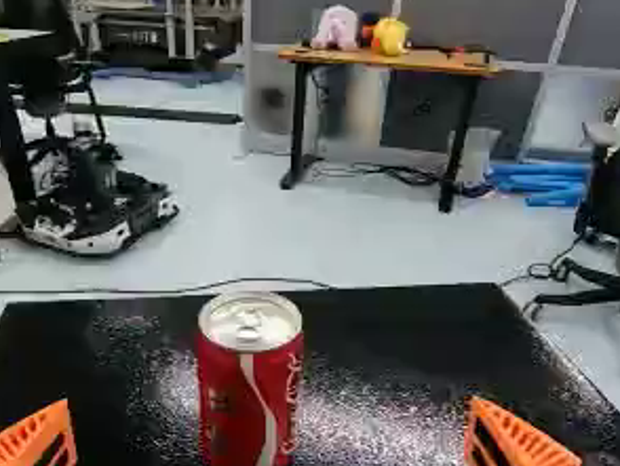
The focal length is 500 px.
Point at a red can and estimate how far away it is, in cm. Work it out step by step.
Position in the image: (249, 389)
Edges: (199, 387), (298, 387)
Span in the image = 298 - 199 = 99 px
True span: about 5.2 cm
Depth = focal length * true span / span in the image = 500 * 5.2 / 99 = 26.3 cm
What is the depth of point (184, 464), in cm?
31.1
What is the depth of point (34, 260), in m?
2.080
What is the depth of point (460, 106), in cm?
280.5
